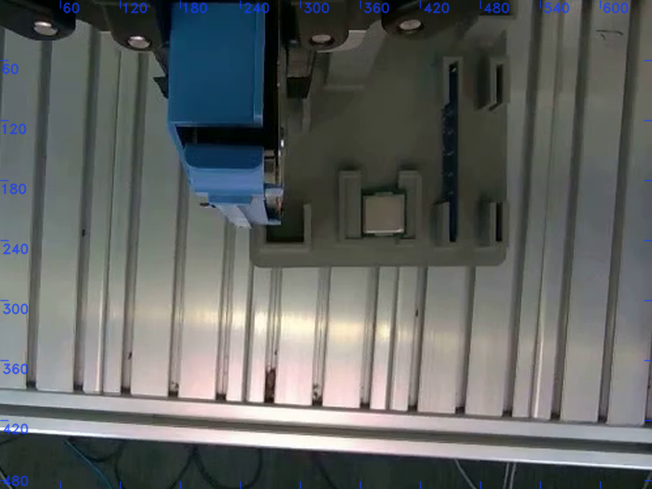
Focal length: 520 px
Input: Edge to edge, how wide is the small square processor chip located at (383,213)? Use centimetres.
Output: 3.2 centimeters
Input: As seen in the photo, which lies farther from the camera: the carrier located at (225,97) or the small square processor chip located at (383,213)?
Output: the small square processor chip
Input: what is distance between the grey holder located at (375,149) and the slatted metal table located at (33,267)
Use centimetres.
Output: 29.9 centimeters
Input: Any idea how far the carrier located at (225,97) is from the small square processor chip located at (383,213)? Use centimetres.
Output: 30.9 centimeters
